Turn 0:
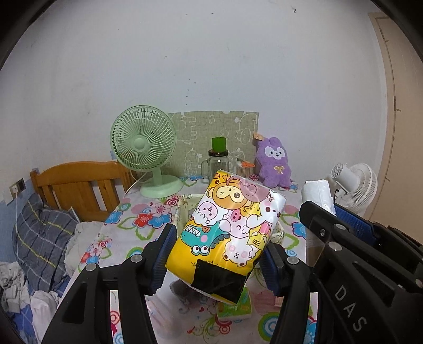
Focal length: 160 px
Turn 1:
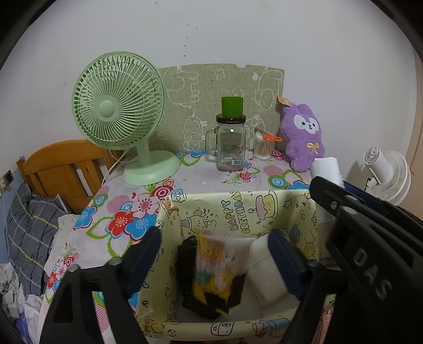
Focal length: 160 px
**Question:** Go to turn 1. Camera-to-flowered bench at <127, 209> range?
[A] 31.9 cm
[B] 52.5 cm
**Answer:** [A]

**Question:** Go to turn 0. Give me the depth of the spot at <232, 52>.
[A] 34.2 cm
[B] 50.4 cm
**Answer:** [B]

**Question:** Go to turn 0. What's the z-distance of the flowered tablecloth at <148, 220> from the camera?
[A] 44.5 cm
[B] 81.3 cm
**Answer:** [A]

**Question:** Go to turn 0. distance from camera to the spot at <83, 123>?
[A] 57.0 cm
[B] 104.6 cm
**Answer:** [A]

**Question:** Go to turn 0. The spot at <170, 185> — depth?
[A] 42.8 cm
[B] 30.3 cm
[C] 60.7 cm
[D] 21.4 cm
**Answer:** [C]

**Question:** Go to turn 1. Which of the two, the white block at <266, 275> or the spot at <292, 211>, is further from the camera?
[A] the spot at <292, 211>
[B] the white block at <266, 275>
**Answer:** [A]

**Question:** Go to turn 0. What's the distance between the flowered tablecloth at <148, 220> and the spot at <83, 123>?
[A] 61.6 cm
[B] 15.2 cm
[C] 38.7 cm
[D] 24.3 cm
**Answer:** [A]

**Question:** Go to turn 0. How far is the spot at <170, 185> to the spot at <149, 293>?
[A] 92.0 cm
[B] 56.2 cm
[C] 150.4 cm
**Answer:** [B]

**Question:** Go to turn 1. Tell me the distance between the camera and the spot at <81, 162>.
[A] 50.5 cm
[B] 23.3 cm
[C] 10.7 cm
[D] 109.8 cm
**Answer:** [A]

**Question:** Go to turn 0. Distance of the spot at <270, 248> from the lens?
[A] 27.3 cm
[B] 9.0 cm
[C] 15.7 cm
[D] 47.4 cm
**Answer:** [B]

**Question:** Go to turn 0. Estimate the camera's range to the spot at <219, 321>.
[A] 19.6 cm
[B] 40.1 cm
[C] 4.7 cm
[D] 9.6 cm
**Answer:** [A]

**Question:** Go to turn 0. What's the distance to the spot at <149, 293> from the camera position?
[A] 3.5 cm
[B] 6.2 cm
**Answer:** [B]

